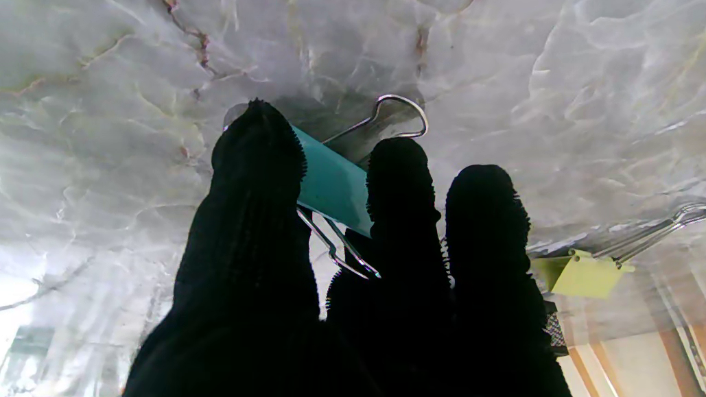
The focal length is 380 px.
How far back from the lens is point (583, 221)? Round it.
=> Roughly 18 centimetres.
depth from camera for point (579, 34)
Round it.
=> Roughly 10 centimetres.
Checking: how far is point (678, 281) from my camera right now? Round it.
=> Roughly 27 centimetres.
